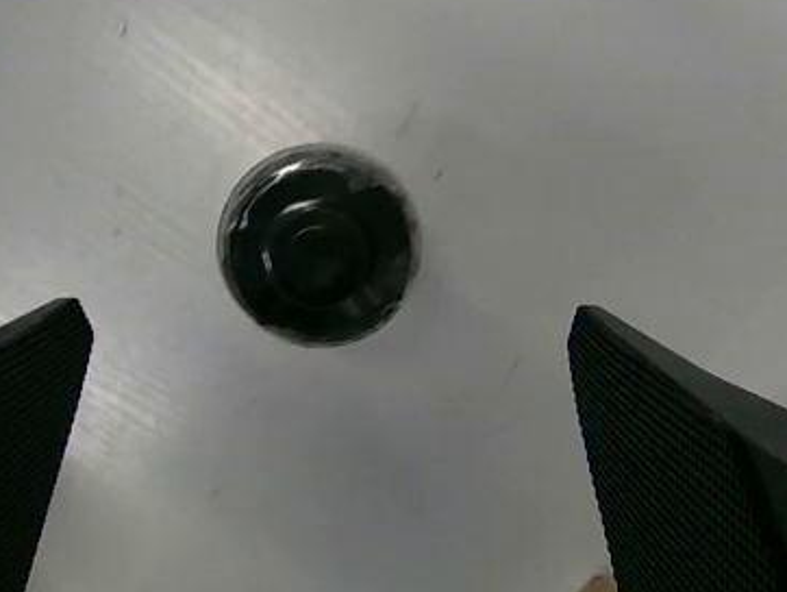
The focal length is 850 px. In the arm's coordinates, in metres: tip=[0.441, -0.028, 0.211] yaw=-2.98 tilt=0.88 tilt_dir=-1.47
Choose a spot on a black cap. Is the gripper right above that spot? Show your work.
Black cap: at (320, 231)
Where the gripper would land: (315, 281)
Gap right in the image ≈ 0.001 m
Gap up in the image ≈ 0.014 m
Image right, in the arm's axes = (cos(yaw), sin(yaw)) = (cos(-2.98), sin(-2.98)) = (-0.987, -0.161)
Image up, in the arm's axes = (-sin(yaw), cos(yaw)) = (0.161, -0.987)
Move = gap right * image right + gap up * image up = 0.001 * (-0.987, -0.161) + 0.014 * (0.161, -0.987) = (0.001, -0.014) m
New position = tip + move = (0.441, -0.028) + (0.001, -0.014) = (0.442, -0.042) m
Distance to move = sqrt(0.001^2 + (-0.014)^2) = 0.014 m
Lined up (within 0.02 m)? 0.014 < 0.02, so yes
